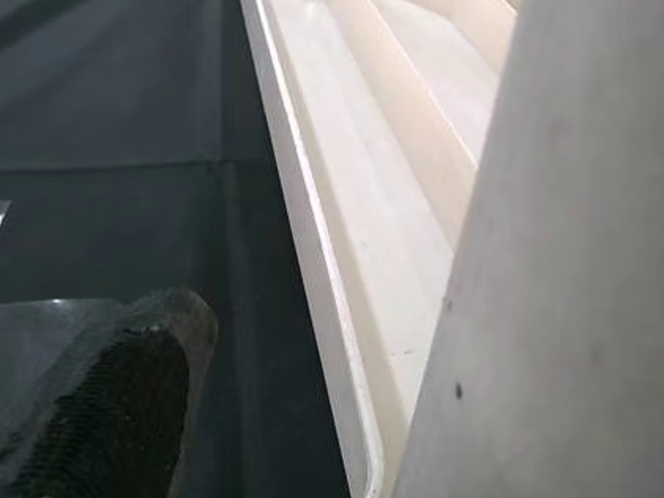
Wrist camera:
> The spot at pixel column 287, row 412 and the spot at pixel column 336, row 85: distance?
[A] 147 millimeters [B] 95 millimeters
[A]
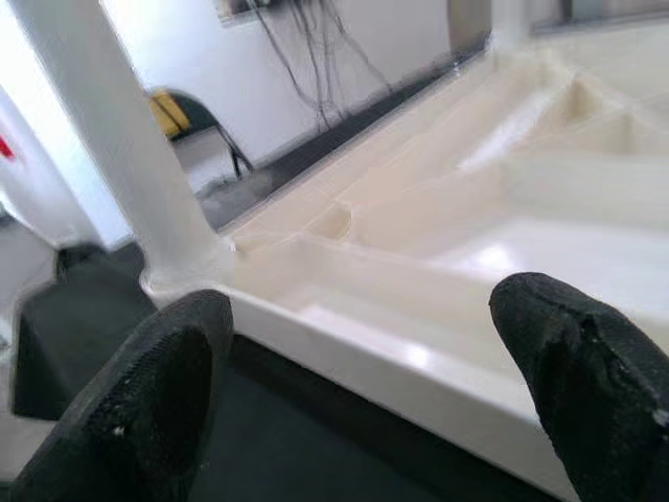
> The spot at pixel column 649, row 418 and the spot at pixel column 147, row 142: distance?
[A] 94 millimeters [B] 218 millimeters [C] 143 millimeters
[B]
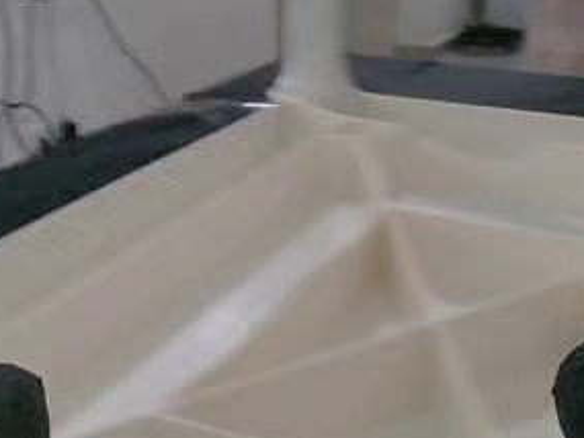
> The spot at pixel column 386, row 209 and the spot at pixel column 384, row 348: distance?
[A] 103 millimeters [B] 387 millimeters [C] 200 millimeters
[A]
